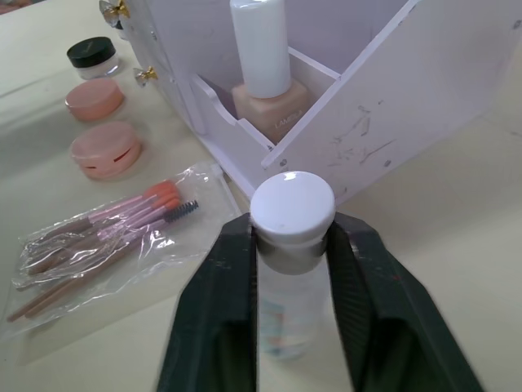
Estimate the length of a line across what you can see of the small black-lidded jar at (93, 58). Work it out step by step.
True size ≈ 4.9 cm
Endpoints: (75, 68), (114, 49)
Apparent size = √((114 - 75)² + (68 - 49)²) = 43 px
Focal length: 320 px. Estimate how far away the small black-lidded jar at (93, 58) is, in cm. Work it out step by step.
Distance from the camera = focal length × true size / apparent size = 320 × 4.9 / 43 = 36.5 cm
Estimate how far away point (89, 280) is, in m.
0.196
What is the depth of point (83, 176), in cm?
26.0
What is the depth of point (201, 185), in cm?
23.3
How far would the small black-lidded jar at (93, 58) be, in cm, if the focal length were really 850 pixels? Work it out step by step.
Distance from the camera = focal length × true size / apparent size = 850 × 4.9 / 43 = 96.9 cm
